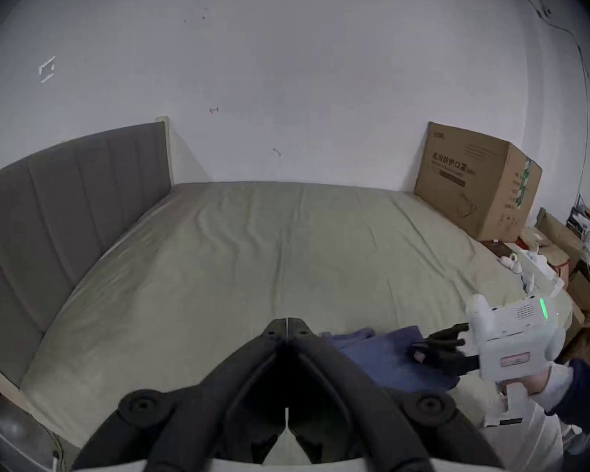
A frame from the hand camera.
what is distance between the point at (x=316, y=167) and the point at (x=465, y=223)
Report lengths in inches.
33.9in

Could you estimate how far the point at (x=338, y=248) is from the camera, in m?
0.604m

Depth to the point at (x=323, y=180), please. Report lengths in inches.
46.3in

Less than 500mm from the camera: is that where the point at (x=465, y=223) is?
No

